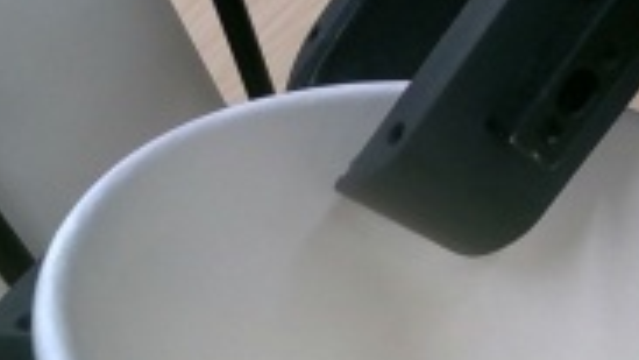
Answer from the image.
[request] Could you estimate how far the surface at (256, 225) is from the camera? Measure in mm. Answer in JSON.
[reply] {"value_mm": 93}
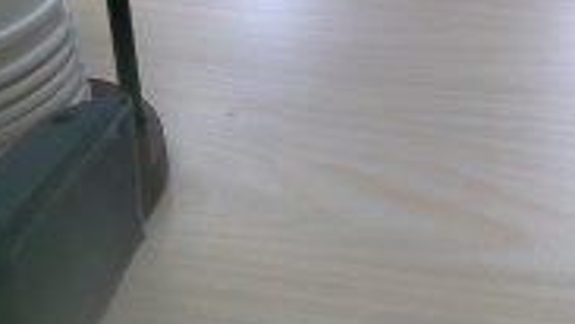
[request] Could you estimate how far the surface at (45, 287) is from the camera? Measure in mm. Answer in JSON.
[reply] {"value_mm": 74}
